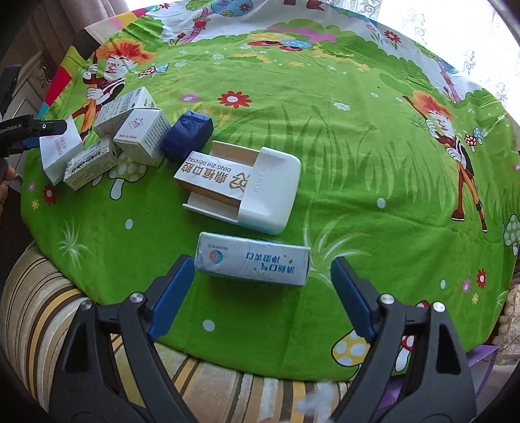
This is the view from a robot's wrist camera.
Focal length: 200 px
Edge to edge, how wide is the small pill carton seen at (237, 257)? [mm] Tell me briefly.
The small pill carton seen at (237, 257): about 25 mm.
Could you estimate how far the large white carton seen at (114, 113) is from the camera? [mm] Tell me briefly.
I'd say 155 mm.
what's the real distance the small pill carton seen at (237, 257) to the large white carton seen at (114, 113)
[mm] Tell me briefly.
About 196 mm, straight-line.
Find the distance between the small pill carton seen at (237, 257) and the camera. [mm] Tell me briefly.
Somewhere near 115 mm.
